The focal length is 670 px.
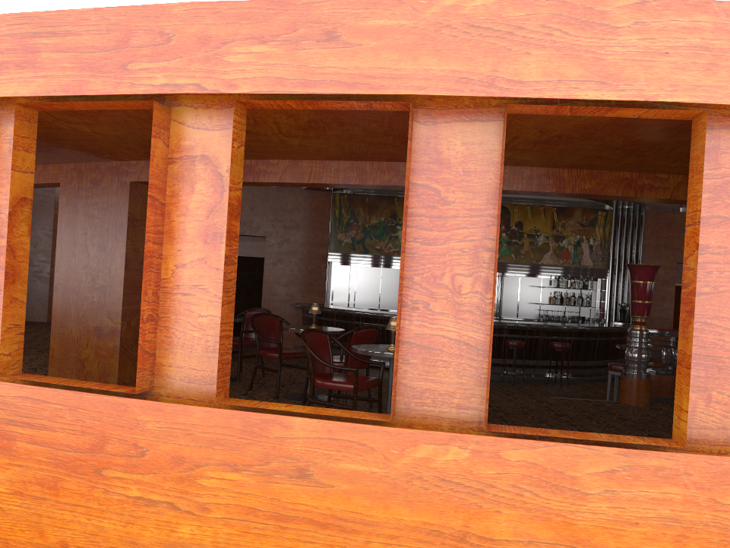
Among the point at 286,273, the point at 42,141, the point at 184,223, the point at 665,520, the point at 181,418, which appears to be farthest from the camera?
the point at 286,273

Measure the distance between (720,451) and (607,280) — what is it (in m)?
12.6

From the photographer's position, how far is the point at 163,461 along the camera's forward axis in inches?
125

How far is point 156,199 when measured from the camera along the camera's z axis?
336 cm

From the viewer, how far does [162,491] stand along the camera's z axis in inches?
124

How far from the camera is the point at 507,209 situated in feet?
49.5

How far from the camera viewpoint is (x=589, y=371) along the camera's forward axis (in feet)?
42.2

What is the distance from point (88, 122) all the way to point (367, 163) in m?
2.21

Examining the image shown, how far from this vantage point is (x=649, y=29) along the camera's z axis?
2855 mm

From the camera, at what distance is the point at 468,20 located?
2.95 m

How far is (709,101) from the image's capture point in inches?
112

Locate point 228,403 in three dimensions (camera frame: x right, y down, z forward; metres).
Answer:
(-0.65, 0.62, 3.20)

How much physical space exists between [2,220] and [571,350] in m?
10.7

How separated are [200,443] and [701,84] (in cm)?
270

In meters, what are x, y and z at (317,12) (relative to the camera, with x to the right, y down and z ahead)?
(-0.22, -1.18, 3.06)

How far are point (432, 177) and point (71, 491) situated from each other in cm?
234

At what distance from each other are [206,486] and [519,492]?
1.42 meters

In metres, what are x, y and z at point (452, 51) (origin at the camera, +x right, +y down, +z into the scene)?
(0.38, -0.97, 2.95)

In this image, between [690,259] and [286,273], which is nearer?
[690,259]

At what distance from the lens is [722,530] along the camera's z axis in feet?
9.23

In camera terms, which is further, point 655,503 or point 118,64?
point 118,64

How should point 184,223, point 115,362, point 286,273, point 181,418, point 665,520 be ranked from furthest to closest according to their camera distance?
point 286,273 → point 115,362 → point 184,223 → point 181,418 → point 665,520
